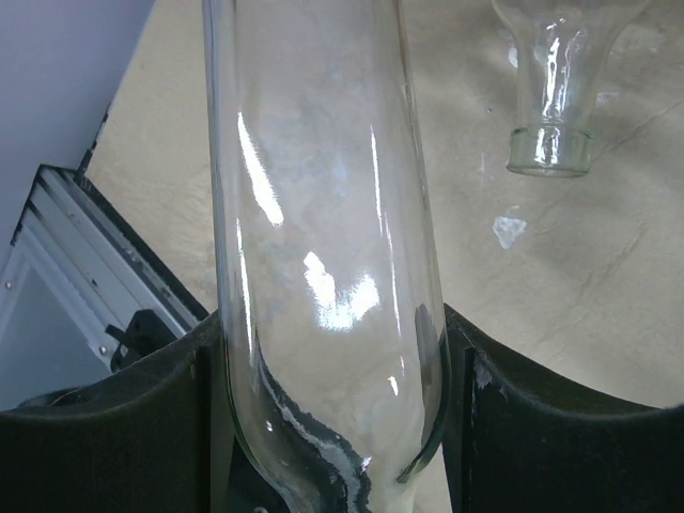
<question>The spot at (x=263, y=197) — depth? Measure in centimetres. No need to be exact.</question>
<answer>about 11 centimetres</answer>
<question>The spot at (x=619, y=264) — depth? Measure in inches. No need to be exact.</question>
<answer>about 9 inches</answer>
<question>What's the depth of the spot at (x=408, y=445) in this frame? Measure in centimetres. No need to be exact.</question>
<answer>about 10 centimetres</answer>
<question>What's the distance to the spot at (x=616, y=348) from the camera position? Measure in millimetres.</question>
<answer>about 224 millimetres</answer>
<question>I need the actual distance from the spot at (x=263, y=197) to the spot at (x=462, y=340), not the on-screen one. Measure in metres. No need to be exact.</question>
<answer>about 0.06 metres</answer>
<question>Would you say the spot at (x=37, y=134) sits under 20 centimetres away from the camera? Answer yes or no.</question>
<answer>no</answer>
